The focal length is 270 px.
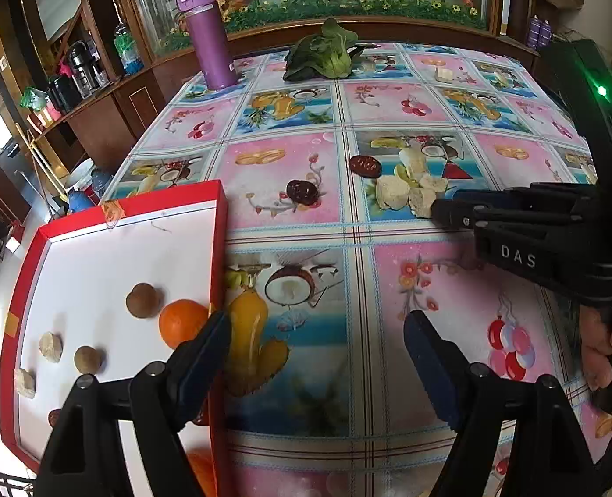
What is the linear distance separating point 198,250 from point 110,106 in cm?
138.8

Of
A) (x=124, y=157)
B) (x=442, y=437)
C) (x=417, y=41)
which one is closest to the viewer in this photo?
(x=442, y=437)

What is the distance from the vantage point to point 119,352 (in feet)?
0.50

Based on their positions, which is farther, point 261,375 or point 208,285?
point 208,285

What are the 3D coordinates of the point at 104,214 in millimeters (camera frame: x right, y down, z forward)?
(-204, -33, 215)

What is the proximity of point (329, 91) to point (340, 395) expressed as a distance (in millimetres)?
373

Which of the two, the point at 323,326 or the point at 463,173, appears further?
the point at 463,173

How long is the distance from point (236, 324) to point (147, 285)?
7.1 cm

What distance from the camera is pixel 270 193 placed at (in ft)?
0.77

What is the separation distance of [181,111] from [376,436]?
1.593 ft

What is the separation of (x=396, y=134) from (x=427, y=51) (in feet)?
1.20

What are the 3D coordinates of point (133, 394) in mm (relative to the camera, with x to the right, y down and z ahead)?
(-52, 43, 59)

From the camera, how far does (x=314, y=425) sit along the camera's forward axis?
0.13 meters

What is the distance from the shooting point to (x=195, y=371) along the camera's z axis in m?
0.08

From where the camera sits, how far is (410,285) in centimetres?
16.8

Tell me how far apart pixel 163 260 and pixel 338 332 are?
14.8 centimetres

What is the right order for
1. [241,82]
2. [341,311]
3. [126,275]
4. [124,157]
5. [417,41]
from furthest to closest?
[124,157]
[417,41]
[241,82]
[126,275]
[341,311]

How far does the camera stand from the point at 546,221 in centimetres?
9.0

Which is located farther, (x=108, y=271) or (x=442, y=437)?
(x=108, y=271)

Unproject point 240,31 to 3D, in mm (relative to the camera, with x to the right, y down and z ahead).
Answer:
(-312, -994, 918)

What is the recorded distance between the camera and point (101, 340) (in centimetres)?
15.8

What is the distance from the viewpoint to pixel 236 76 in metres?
0.42

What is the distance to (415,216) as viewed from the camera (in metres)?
0.20
